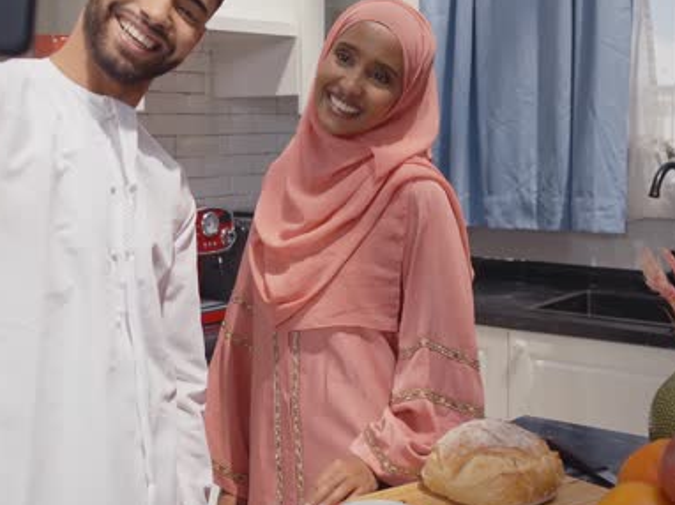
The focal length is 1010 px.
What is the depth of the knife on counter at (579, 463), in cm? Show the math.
Edges: (546, 443), (614, 481)
Real span ≈ 10.0 cm
Span in the image = sqrt((614 - 546)^2 + (481 - 443)^2) = 78 px
Depth = focal length * real span / span in the image = 1010 * 10.0 / 78 = 129.5 cm
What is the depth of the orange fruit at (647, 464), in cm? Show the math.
Edges: (618, 482), (669, 439)
Real span ≈ 6.4 cm
Span in the image = sqrt((669 - 618)^2 + (482 - 439)^2) = 67 px
Depth = focal length * real span / span in the image = 1010 * 6.4 / 67 = 96.5 cm
